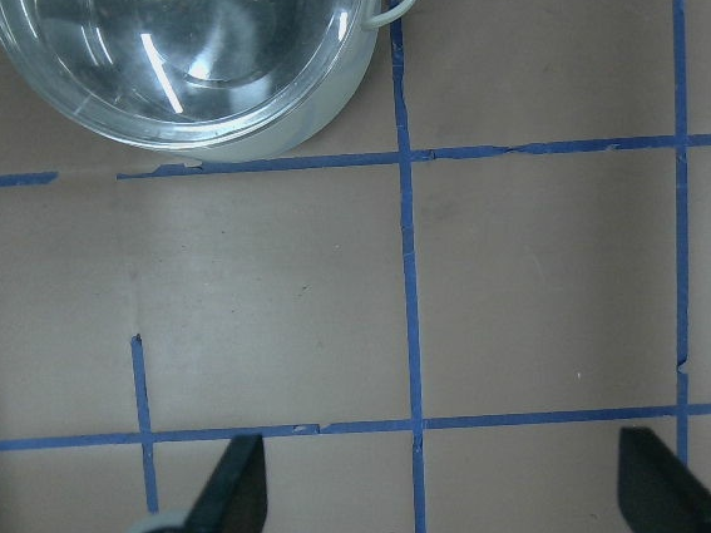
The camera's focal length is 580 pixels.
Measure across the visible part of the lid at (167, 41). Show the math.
Actual size ≈ 21.1 cm
Endpoints: (3, 41), (342, 41)
Size in the image = 342 − 3 = 339 px
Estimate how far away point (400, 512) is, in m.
0.529
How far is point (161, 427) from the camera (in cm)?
52.3
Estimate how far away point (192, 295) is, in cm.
51.2
